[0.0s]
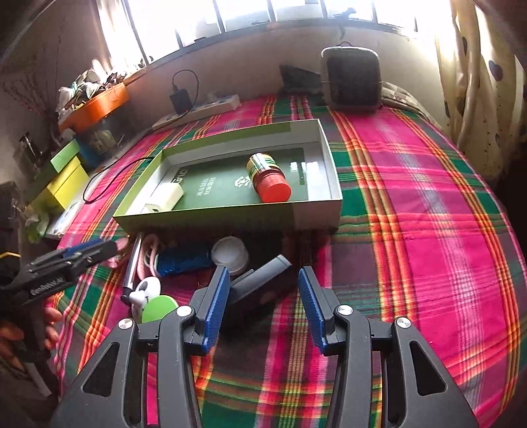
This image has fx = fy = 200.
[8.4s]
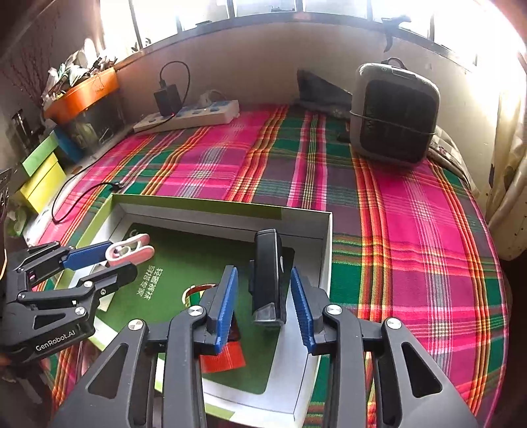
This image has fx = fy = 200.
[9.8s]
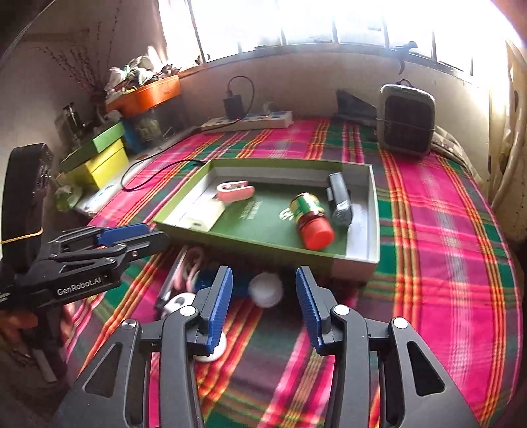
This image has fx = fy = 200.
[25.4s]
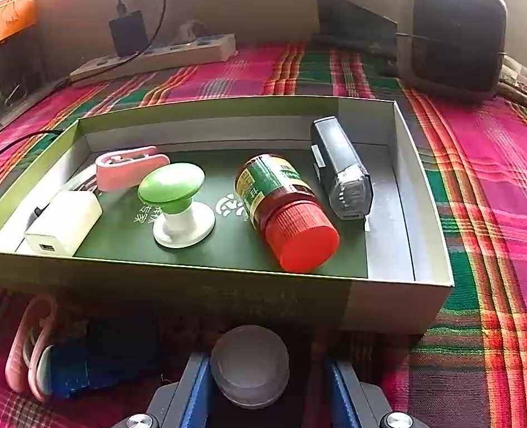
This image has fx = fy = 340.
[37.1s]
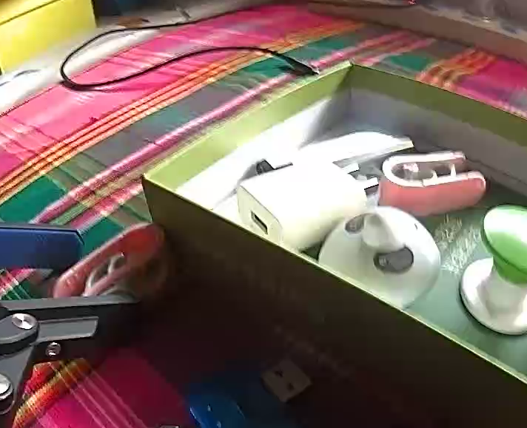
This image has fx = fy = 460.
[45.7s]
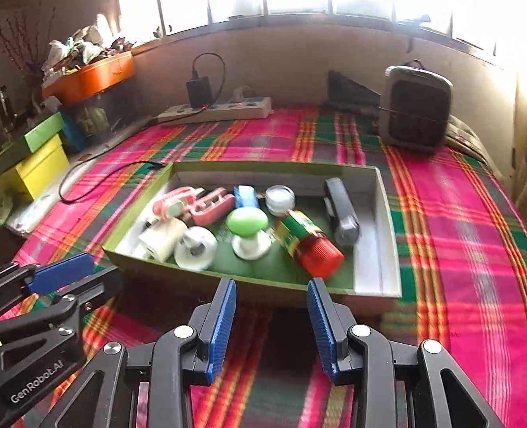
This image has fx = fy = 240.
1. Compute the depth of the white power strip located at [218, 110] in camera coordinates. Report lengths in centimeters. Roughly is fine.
Approx. 47 cm.
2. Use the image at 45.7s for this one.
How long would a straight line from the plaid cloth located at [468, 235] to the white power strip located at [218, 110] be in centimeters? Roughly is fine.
Approx. 48 cm.
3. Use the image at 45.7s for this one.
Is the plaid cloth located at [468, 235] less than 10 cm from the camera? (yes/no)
No.
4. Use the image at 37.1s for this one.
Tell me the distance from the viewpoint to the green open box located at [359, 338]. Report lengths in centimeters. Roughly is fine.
Approx. 12 cm.
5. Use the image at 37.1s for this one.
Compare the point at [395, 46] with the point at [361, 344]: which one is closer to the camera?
The point at [361, 344].
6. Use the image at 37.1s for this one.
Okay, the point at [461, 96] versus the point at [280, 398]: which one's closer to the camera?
The point at [280, 398].
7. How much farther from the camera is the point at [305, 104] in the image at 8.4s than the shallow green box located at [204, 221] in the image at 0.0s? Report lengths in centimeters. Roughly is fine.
18 cm.
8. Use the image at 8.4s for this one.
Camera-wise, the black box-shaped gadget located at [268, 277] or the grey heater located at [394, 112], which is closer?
The black box-shaped gadget.
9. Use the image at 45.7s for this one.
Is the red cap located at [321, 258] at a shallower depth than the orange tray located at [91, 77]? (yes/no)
Yes.
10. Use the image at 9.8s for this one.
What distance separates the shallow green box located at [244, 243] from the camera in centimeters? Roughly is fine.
Approx. 18 cm.
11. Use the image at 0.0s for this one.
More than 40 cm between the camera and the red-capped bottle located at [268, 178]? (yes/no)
No.
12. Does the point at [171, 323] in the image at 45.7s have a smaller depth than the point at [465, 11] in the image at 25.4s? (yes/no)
Yes.
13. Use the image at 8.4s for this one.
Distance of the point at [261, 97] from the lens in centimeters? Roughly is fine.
Approx. 39 cm.
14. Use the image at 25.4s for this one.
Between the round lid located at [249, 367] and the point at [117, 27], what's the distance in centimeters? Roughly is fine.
Approx. 50 cm.
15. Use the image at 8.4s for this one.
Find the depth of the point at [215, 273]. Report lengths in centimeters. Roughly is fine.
Approx. 16 cm.
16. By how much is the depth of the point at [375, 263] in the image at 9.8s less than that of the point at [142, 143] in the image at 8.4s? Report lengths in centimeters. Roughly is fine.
22 cm.
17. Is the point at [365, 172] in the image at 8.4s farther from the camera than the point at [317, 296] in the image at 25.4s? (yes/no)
Yes.
